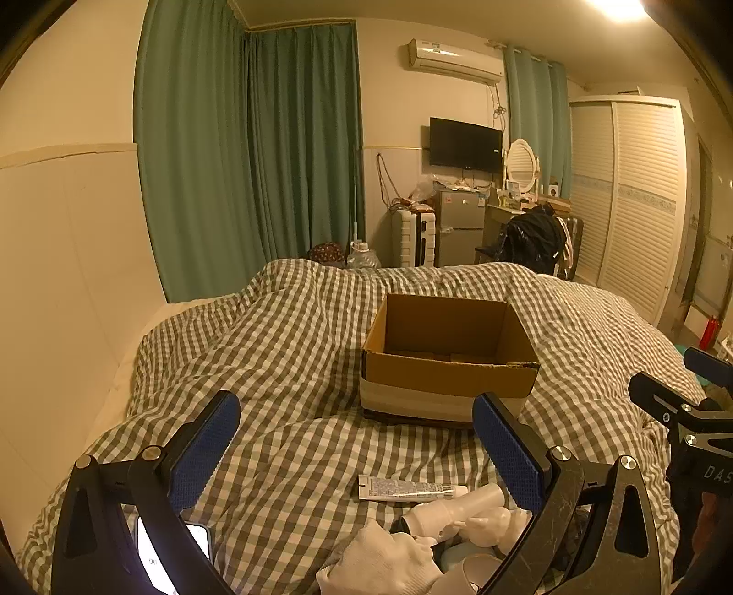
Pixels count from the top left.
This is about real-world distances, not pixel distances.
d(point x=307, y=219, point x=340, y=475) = 2.39 m
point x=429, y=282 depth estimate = 0.66 m
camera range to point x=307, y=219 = 2.37 m
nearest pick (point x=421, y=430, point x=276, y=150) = point x=421, y=430
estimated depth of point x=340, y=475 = 0.24 m
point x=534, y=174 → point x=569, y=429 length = 2.79 m
